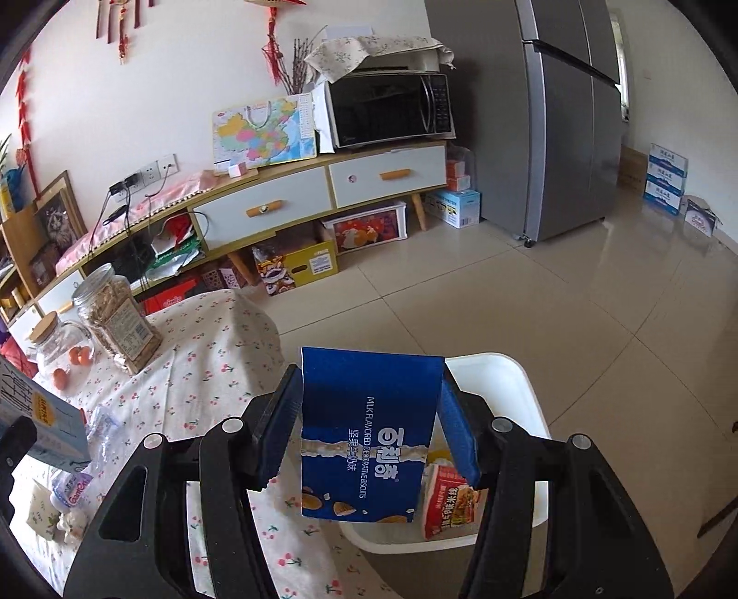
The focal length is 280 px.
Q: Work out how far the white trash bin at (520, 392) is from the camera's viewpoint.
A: 29.3 cm.
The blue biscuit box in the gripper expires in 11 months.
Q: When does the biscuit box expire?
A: It expires in 11 months.
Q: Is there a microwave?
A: Yes, there is a microwave on top of the sideboard.
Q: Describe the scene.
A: A gripper holds a blue biscuit box over a white bin beside a table with a floral cloth. Behind them, a long sideboard runs along the wall with a microwave and a colourful map on it. A tall grey fridge stands on the tiled floor to the right.
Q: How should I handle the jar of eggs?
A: Support it and move it gently.
